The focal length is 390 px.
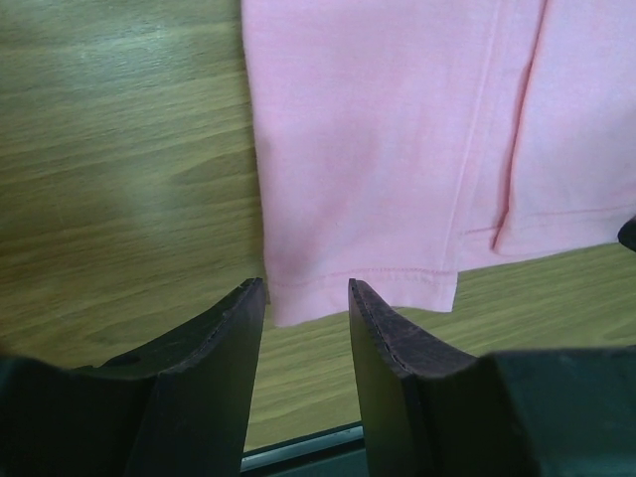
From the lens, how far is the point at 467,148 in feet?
0.60

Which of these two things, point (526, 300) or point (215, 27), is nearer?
point (215, 27)

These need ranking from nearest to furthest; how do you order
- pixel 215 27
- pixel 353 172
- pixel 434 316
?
pixel 215 27, pixel 353 172, pixel 434 316

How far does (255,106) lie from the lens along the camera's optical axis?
155 millimetres

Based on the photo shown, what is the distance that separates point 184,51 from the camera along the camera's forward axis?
144mm

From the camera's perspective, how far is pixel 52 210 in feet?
0.52

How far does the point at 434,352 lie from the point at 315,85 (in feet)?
0.39

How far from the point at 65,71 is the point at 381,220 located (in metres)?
0.14

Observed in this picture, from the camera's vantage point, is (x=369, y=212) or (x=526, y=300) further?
(x=526, y=300)

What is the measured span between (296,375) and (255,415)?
0.04 meters

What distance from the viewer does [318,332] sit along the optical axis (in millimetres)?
214

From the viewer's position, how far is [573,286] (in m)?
0.24

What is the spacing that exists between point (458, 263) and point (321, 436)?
145 millimetres

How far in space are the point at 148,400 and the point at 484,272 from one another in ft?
0.67

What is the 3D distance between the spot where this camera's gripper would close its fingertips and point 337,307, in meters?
0.06

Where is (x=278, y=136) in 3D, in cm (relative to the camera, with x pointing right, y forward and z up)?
(-1.7, 16.1, 4.5)

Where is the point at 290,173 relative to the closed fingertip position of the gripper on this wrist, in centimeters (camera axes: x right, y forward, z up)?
(-0.7, 2.0, 4.7)

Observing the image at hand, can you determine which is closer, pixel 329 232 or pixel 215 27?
pixel 215 27

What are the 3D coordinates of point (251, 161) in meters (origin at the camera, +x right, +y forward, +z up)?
(-0.030, 0.167, 0.035)

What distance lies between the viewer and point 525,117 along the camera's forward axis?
0.18m

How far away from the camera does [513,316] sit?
0.24 m

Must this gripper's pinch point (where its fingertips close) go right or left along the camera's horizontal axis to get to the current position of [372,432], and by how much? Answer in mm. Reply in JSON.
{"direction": "right", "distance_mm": 17}

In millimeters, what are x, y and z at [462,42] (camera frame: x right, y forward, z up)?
(60, 162, 85)

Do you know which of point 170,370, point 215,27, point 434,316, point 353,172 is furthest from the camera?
point 434,316

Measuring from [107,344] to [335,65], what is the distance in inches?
6.63

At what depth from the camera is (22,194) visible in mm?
154

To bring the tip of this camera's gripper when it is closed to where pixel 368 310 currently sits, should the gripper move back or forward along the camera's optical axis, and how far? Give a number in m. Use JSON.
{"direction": "back", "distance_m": 0.042}
